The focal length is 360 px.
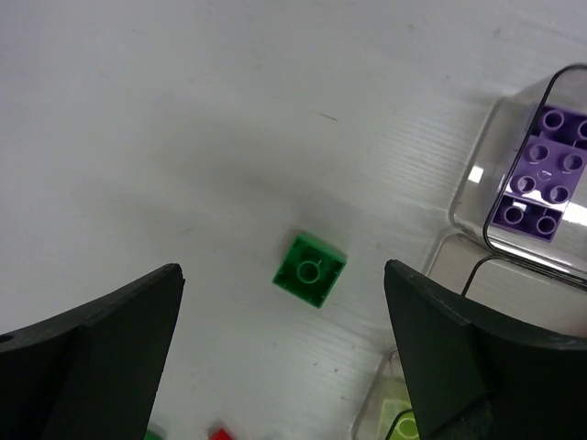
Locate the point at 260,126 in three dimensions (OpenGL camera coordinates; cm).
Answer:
(-2.1, 5.8, -21.9)

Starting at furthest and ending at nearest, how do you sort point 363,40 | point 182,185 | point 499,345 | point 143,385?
point 182,185, point 363,40, point 143,385, point 499,345

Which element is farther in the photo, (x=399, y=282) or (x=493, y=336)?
(x=399, y=282)

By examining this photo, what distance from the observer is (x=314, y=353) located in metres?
0.233

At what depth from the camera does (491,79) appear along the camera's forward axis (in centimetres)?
19.4

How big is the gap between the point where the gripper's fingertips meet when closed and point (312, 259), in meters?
0.056

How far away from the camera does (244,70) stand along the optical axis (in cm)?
21.5

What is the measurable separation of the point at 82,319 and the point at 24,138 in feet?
0.731

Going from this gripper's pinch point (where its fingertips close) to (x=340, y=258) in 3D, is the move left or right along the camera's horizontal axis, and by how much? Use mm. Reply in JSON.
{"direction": "right", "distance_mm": 30}

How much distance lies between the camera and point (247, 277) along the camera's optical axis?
0.234m

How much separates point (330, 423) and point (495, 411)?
0.198 m

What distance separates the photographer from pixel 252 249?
23.0 cm

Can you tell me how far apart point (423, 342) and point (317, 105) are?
151 mm

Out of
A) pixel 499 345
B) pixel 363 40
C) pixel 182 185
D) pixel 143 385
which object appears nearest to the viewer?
pixel 499 345

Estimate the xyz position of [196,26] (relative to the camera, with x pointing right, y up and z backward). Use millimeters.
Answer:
(-59, 118, -216)

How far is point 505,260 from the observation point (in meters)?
0.206

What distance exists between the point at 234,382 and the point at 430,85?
224 mm

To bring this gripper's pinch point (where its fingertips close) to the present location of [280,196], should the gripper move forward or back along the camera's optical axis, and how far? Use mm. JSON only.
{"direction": "forward", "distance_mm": 73}

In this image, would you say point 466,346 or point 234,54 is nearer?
point 466,346

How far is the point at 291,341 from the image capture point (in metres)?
0.235

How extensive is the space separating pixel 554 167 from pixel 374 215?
9.2cm

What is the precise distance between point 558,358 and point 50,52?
0.299 metres

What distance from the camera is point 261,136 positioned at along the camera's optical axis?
219mm

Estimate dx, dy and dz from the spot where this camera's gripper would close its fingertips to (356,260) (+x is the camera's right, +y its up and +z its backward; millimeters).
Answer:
(42, -4, -71)

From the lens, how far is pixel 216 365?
24.6 cm

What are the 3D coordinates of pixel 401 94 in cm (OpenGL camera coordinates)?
(6.0, 7.2, -20.3)
